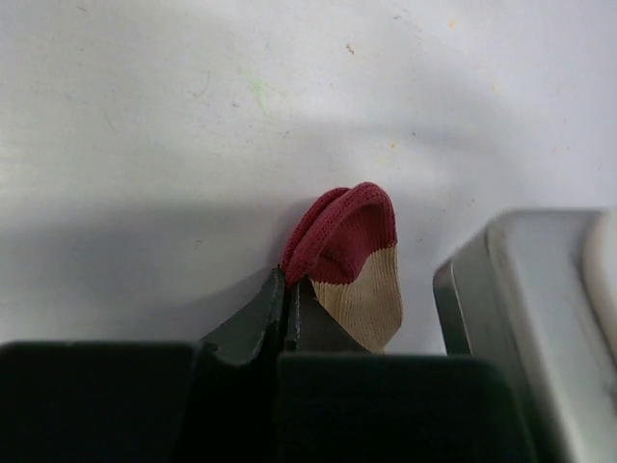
Q: How far does the camera sit from the point at (x=374, y=289), in centimeters?
A: 17.5 cm
Q: Quick one: depth of the point at (x=576, y=356), in centimeters?
A: 4.5 cm
Q: How far does the camera sit from the point at (x=328, y=174), in centimeters?
A: 18.1 cm
Q: Which of the two, the point at (x=569, y=121) or the point at (x=351, y=48), is further from the camera?
A: the point at (x=569, y=121)
